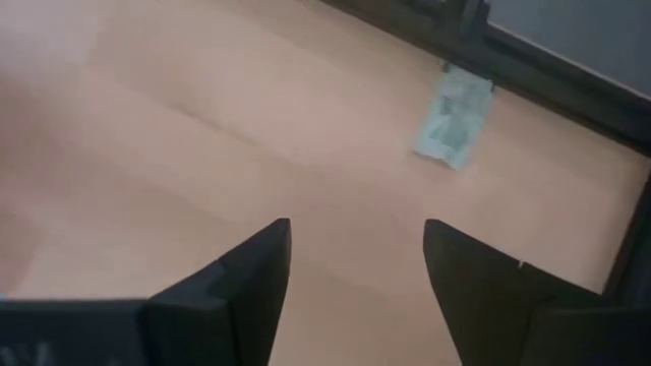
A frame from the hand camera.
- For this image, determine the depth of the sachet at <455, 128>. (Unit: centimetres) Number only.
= 19.9
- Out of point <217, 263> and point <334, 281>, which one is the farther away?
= point <334, 281>
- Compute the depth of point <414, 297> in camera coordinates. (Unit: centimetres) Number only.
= 19.0
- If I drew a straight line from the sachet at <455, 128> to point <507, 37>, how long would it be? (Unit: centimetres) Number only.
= 5.7
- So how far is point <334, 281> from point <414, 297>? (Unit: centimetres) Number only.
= 4.7
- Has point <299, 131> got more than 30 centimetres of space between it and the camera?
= no
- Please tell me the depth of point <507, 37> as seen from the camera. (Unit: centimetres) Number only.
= 18.5
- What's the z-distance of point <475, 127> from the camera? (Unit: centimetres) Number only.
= 20.0
